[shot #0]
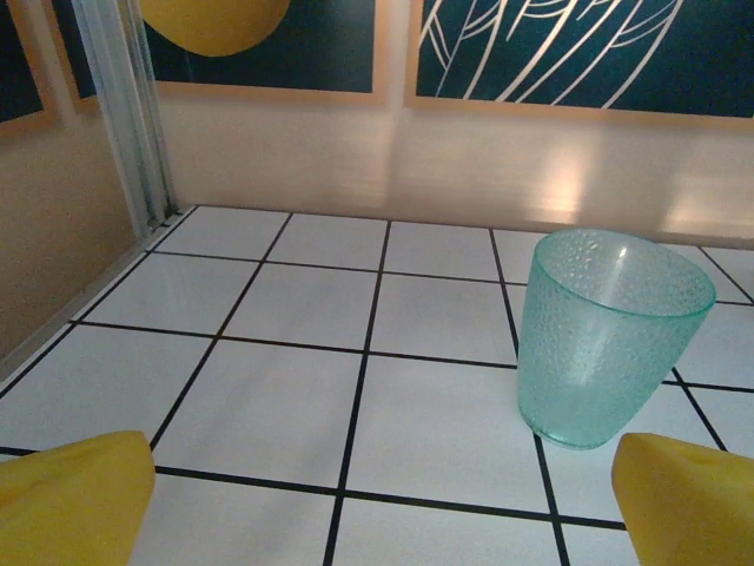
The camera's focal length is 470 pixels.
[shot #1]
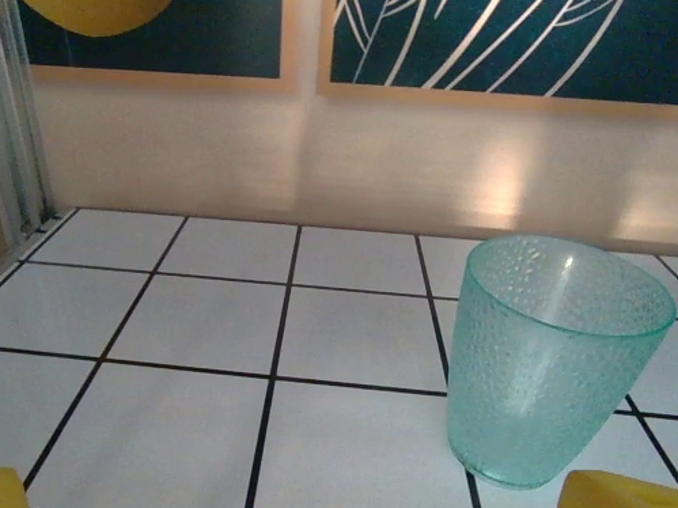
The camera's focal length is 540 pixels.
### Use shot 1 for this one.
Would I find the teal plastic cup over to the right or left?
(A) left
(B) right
B

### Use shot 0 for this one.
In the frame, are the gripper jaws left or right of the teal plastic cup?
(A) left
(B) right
A

